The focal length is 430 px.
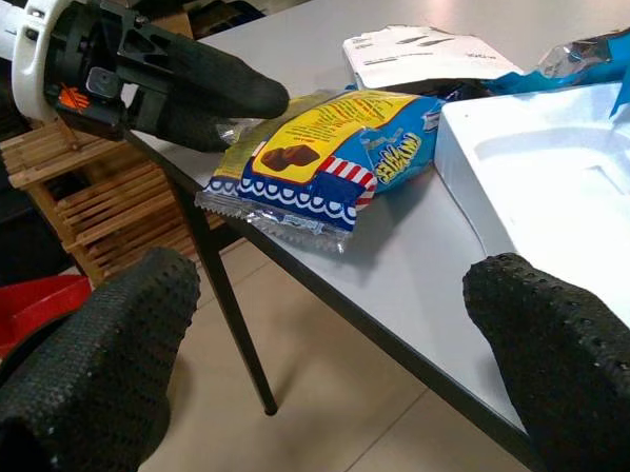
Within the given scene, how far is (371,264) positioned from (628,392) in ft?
0.436

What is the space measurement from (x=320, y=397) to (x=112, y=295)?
0.870m

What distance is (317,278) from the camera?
0.192 metres

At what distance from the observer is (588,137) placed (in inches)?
8.15

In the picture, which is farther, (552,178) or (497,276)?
(552,178)

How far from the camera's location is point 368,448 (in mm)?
815

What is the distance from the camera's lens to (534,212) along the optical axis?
0.624 feet

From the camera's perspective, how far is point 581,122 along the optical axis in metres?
0.206

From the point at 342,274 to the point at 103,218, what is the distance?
1017 millimetres

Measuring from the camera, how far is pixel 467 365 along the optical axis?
0.148 meters

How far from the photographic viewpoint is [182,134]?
233 mm

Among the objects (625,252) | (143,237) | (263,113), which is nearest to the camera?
(625,252)

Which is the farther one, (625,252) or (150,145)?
(150,145)

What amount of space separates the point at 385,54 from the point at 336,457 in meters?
0.748

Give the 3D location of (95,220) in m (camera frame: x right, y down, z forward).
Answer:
(-0.535, -0.037, 1.043)

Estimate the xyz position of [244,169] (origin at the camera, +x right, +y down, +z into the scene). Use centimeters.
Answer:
(-3.3, -3.1, 20.1)

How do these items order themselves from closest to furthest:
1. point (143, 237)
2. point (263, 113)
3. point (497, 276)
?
point (497, 276) → point (263, 113) → point (143, 237)

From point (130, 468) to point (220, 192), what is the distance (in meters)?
0.149

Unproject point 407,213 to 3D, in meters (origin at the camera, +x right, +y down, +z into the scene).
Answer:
(0.045, -0.011, 0.211)

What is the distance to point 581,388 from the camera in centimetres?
6.6

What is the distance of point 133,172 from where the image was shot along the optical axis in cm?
113.0

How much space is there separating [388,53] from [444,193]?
0.421 feet
